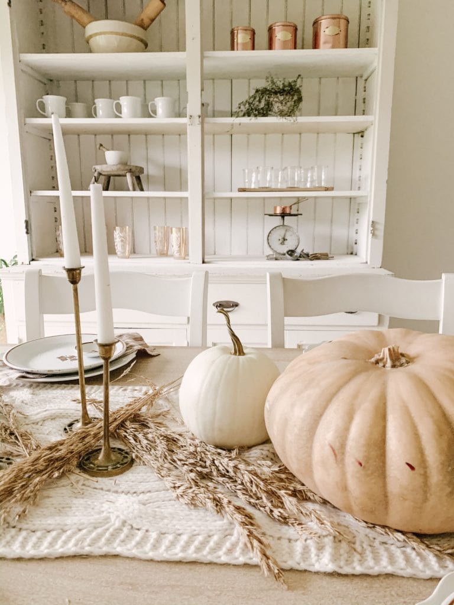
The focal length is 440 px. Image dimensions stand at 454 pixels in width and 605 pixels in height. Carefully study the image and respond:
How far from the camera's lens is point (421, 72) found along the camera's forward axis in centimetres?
216

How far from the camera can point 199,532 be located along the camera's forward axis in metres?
0.42

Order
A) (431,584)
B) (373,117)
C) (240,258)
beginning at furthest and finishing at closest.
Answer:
(240,258), (373,117), (431,584)

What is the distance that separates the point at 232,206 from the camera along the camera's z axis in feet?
7.60

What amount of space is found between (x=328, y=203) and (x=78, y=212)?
4.33 feet

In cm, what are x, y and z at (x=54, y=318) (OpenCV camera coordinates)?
(-78, 7, 200)

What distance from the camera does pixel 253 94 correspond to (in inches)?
84.0

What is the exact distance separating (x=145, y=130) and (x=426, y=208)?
1473mm

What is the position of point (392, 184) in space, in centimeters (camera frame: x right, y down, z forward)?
(85, -61, 228)

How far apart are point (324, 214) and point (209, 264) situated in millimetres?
704

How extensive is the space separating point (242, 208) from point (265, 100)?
53 cm

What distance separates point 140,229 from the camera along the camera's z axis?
2.37 m

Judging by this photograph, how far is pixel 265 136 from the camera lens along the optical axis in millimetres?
2254

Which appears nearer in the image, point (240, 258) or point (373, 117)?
point (373, 117)

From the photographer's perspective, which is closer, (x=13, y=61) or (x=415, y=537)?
(x=415, y=537)

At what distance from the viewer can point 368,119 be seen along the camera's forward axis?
189 centimetres

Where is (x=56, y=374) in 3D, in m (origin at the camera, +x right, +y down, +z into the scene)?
(-0.31, 0.13, 0.81)

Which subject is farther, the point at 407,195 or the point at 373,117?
the point at 407,195

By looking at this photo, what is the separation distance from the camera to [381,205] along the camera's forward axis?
193cm

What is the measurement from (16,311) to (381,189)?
1706 millimetres

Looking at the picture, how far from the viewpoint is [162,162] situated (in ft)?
7.55

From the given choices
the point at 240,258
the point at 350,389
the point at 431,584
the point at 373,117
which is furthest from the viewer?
the point at 240,258

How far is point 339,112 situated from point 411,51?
437 mm
